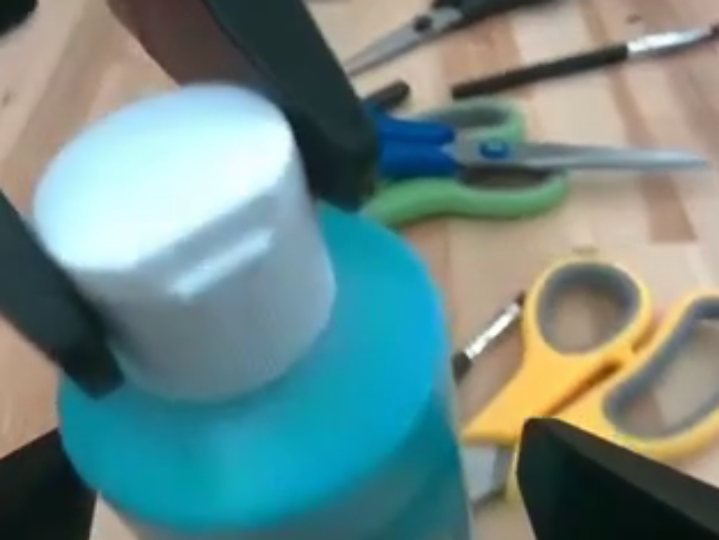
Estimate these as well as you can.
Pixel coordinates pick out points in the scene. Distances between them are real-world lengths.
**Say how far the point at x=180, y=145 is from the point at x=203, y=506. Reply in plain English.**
About 3.9 cm apart.

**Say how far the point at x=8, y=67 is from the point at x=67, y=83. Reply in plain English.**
About 5.3 cm apart.

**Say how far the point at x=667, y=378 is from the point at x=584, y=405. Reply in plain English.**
About 3.2 cm apart.

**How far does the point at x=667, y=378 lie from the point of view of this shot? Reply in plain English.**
Estimated at 24.9 cm.

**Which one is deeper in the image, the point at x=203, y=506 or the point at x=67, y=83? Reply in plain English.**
The more distant is the point at x=67, y=83.

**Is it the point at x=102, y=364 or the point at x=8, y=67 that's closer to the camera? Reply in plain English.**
The point at x=102, y=364 is nearer.

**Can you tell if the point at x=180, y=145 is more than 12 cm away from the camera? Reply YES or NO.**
NO.

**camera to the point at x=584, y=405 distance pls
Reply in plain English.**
Somewhere near 23.7 cm.

